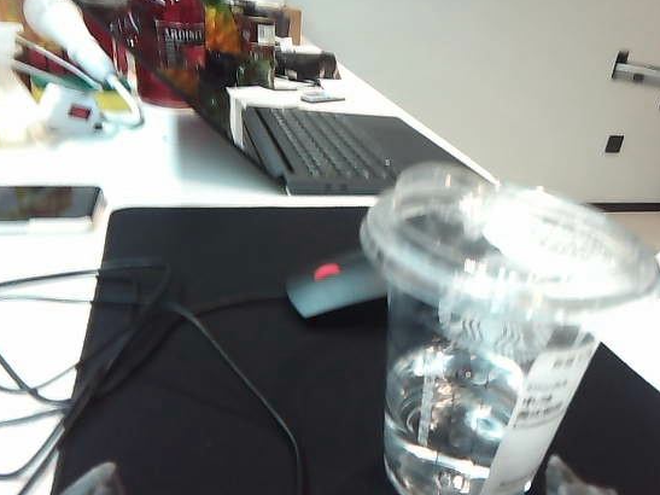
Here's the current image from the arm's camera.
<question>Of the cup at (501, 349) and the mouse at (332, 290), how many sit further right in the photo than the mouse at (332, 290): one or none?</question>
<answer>One.</answer>
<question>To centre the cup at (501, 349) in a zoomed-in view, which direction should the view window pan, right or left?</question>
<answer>Right.</answer>
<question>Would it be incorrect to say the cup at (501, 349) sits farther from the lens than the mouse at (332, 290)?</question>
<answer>Yes.</answer>
